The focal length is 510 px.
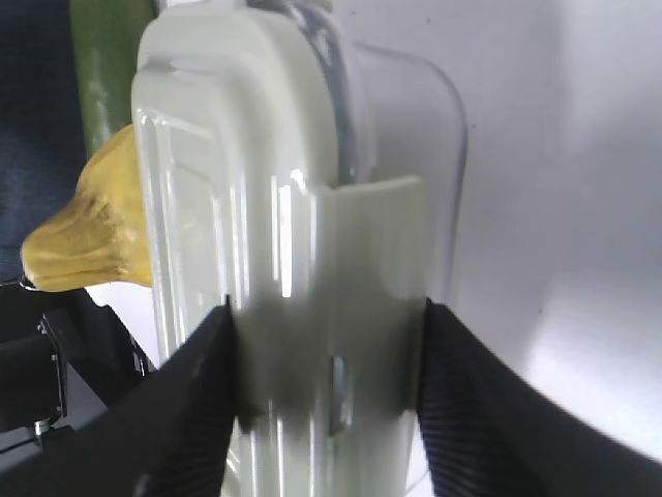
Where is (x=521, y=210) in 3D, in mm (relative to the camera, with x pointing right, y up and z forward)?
(47, 5, 126)

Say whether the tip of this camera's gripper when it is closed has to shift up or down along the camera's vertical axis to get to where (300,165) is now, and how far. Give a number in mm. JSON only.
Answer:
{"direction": "up", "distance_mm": 36}

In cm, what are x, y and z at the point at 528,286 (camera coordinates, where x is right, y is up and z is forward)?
(4.9, -1.4, 13.0)

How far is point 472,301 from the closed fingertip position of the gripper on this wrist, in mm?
47

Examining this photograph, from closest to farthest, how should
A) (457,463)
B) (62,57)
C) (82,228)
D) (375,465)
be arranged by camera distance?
(457,463)
(375,465)
(82,228)
(62,57)

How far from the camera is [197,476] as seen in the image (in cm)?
7.8

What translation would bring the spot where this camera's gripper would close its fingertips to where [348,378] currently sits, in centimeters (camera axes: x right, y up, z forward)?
(0.4, -0.3, -2.4)

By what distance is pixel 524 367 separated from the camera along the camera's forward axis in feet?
0.45

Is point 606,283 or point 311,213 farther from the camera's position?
point 606,283

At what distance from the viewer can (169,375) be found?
85mm

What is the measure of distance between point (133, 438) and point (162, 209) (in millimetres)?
87

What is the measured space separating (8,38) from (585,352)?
1.091 ft

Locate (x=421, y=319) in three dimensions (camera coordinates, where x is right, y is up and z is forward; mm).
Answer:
(18, -19, 105)

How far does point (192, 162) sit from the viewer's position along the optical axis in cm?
12.3

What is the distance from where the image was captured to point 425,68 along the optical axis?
0.454ft

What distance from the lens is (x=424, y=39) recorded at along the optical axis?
0.455 ft

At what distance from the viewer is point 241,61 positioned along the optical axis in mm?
97

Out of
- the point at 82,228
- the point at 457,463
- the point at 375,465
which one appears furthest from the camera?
the point at 82,228

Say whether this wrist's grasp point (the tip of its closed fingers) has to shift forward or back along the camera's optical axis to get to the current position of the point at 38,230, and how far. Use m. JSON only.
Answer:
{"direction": "forward", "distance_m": 0.081}

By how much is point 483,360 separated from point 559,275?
4.4cm

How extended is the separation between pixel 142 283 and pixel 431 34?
152 mm

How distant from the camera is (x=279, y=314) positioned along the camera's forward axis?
98 mm

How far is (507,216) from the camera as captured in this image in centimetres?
13.0

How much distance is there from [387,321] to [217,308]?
1.51 inches

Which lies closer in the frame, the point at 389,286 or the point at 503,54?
the point at 389,286

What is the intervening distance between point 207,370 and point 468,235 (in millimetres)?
83

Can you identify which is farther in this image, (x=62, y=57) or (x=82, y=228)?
(x=62, y=57)
